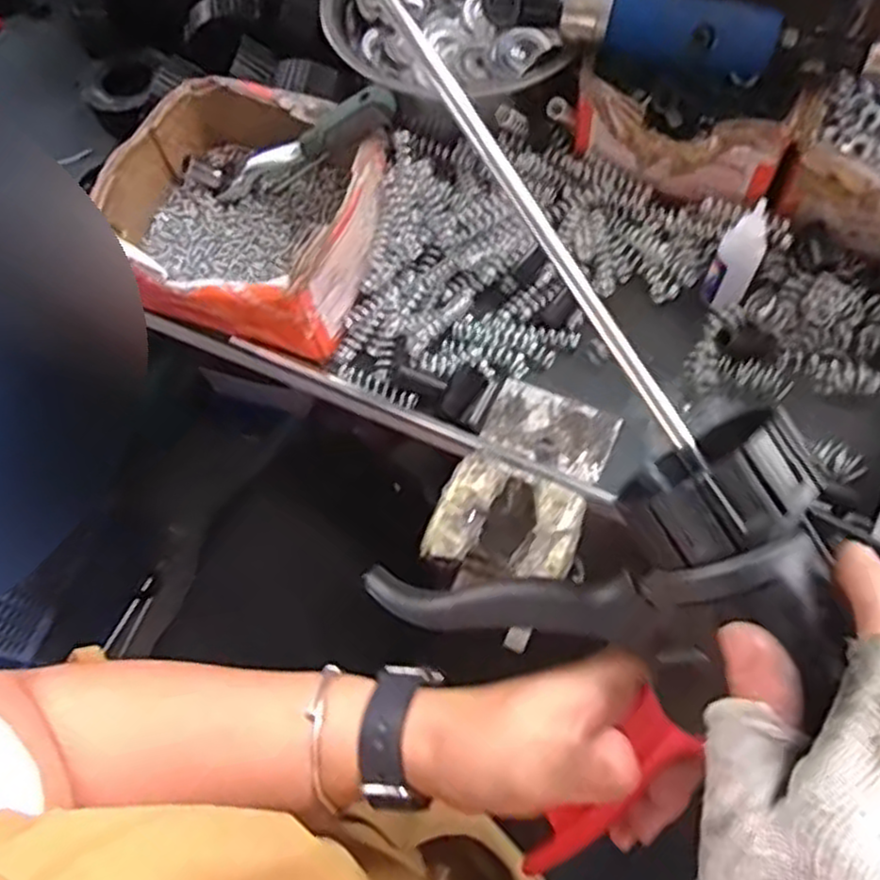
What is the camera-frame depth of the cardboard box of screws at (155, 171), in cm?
47.8
